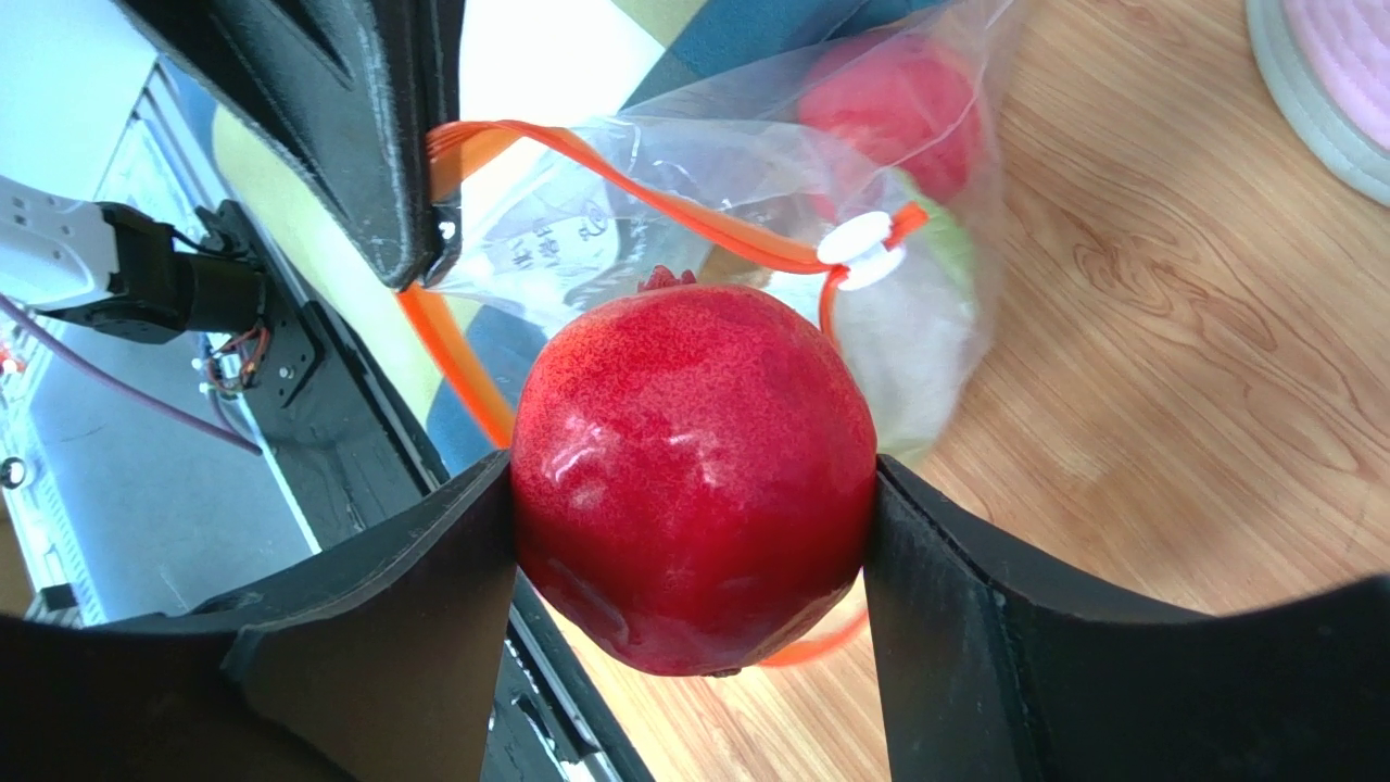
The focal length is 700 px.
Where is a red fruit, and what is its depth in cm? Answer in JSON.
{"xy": [692, 438], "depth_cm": 11.1}
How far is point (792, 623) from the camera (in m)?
0.122
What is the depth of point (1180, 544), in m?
0.287
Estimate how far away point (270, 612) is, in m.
0.070
